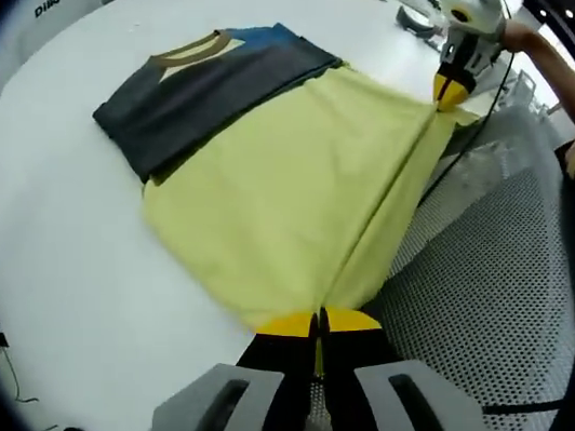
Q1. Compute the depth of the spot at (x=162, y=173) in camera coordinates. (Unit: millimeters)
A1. Approximately 181mm

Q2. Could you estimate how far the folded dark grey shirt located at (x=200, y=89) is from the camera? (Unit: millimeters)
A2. Approximately 221mm

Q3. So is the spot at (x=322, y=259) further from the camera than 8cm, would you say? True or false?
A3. True

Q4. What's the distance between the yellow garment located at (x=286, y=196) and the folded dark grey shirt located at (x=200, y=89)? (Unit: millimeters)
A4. Approximately 171mm

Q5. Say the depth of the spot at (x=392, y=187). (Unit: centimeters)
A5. Approximately 16.5cm

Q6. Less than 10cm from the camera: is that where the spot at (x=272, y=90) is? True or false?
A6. False

